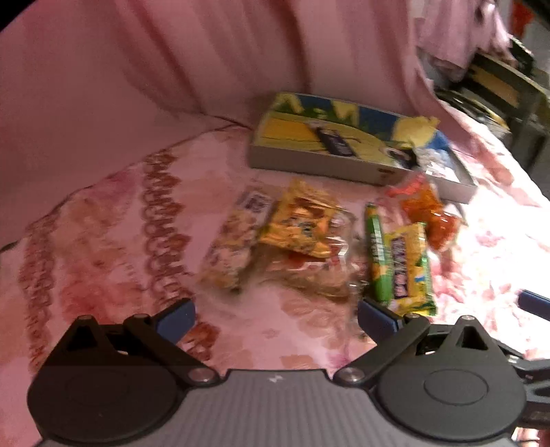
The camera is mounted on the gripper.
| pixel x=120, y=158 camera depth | 313 millimeters |
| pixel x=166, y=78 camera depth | 352 millimeters |
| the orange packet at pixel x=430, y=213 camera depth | 283 millimeters |
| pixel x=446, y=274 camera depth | 262 millimeters |
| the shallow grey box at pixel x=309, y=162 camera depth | 321 millimeters |
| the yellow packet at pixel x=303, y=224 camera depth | 242 millimeters |
